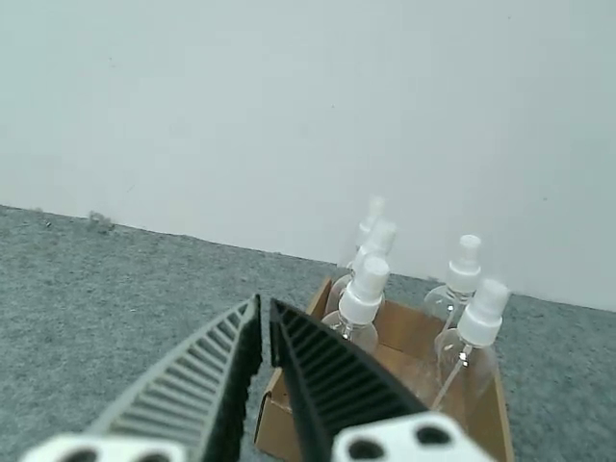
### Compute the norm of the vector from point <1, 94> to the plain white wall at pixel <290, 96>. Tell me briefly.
Best guess: 327 millimetres.

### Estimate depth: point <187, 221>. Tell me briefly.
Depth: 559 millimetres.

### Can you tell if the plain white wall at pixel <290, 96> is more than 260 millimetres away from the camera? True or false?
true

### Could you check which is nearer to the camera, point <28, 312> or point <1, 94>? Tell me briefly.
Point <28, 312>, it seems.

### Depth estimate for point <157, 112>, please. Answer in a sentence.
Point <157, 112> sits about 497 millimetres away.

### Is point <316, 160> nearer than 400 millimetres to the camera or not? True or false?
false

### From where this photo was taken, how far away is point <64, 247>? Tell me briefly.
Looks like 494 millimetres.

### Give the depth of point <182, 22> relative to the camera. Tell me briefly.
Roughly 454 millimetres from the viewpoint.

